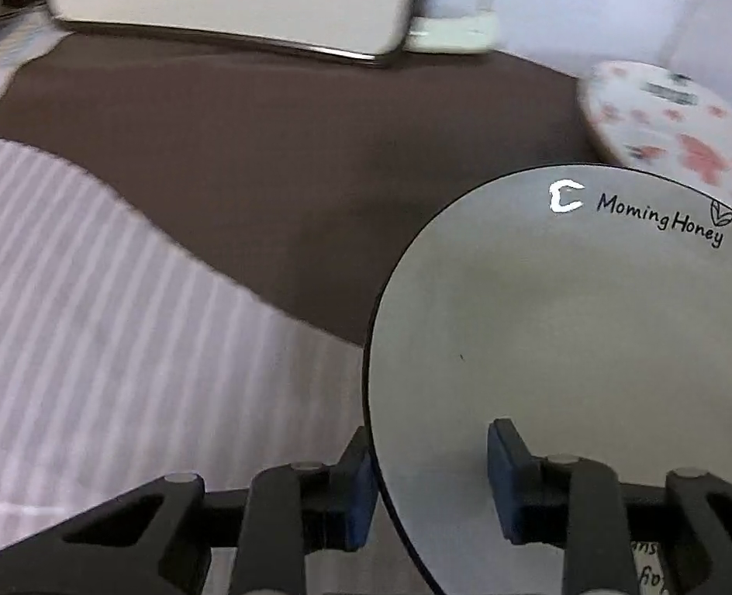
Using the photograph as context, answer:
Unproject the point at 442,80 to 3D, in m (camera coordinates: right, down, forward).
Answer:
(0.048, -0.145, 0.369)

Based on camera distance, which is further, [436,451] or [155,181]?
[155,181]

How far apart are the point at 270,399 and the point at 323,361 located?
27mm

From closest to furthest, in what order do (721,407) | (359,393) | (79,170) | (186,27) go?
(721,407) → (359,393) → (79,170) → (186,27)

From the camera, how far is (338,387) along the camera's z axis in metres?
0.226

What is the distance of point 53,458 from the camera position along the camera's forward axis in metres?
0.190

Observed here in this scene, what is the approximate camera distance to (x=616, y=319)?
7.38 inches

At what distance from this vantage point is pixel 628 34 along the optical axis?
15.28 inches

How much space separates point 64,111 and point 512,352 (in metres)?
0.289

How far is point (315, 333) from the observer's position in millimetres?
240

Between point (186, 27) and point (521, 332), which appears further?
point (186, 27)

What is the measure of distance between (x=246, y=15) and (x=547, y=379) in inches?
12.19

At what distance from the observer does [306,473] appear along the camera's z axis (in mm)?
101

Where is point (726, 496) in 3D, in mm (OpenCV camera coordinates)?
(57, 32, 77)

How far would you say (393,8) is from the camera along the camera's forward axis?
13.48 inches

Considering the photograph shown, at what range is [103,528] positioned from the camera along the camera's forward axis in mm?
81

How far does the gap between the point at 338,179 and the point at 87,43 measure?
0.222m

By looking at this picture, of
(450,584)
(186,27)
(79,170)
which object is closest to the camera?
(450,584)

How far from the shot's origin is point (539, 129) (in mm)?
354

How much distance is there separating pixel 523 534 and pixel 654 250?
0.456 ft

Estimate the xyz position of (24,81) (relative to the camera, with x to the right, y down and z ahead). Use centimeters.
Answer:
(-22.6, -13.9, 31.4)

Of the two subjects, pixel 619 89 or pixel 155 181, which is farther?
pixel 619 89

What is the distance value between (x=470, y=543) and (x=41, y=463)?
0.158 m
